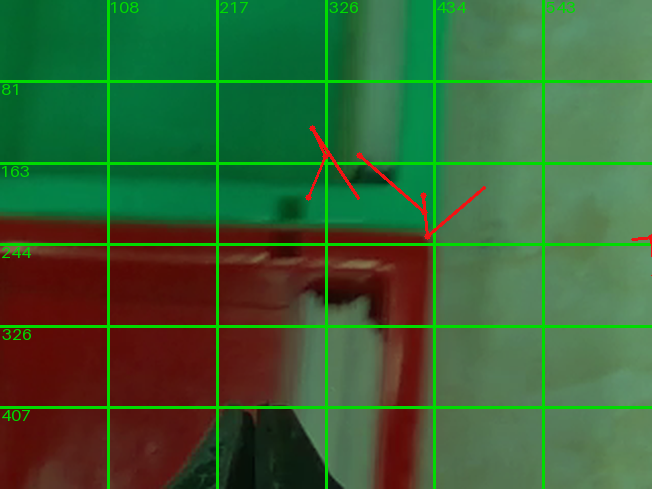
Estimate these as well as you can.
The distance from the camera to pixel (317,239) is 21 cm.
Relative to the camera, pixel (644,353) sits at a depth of 27 cm.
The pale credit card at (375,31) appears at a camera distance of 24 cm.
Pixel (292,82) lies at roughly 30 cm from the camera.
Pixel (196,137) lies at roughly 30 cm from the camera.
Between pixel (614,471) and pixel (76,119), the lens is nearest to pixel (614,471).
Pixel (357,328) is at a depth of 22 cm.
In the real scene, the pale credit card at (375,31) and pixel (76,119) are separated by 13 cm, point to point.
